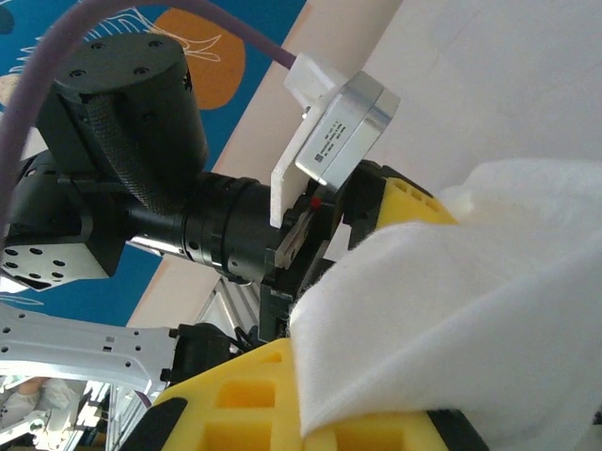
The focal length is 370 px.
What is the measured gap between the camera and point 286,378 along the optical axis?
7.1 centimetres

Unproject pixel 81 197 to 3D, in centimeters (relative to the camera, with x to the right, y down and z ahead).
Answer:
(-11.2, -1.4, 18.8)

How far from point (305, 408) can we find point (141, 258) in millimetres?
691

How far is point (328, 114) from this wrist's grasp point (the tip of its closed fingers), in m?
0.098

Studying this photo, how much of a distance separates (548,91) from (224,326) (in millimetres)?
579

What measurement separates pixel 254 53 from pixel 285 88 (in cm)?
8.1

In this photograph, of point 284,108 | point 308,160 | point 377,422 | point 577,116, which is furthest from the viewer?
point 284,108

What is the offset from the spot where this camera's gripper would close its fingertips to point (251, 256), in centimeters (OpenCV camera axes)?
(-2.6, -1.8, 10.0)

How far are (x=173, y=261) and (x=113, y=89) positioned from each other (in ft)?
1.988

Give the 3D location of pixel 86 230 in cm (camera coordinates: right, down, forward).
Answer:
(-11.4, 0.3, 19.6)

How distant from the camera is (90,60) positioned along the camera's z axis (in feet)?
0.523

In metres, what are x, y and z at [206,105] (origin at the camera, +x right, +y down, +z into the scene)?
(-0.160, -0.206, 0.634)

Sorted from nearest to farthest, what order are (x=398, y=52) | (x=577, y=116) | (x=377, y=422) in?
(x=377, y=422)
(x=577, y=116)
(x=398, y=52)

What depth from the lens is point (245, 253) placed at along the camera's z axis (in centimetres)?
19.4

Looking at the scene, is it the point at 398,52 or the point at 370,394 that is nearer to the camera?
the point at 370,394

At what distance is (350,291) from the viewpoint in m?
0.075

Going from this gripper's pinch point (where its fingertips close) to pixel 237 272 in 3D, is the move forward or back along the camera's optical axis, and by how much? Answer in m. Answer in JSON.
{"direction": "forward", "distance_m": 0.112}

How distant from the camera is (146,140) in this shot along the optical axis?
0.532ft

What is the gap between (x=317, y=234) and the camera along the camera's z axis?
7.93 inches

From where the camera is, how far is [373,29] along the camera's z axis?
27.38 inches

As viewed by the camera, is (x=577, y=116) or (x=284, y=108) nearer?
(x=577, y=116)

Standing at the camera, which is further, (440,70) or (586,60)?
(440,70)

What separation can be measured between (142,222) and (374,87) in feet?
0.474

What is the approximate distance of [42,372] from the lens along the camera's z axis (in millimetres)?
368

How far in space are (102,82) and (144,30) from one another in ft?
1.660

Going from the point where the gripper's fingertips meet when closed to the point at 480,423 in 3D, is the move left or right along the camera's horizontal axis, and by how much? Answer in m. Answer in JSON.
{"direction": "right", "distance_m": 0.034}

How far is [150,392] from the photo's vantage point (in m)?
0.389
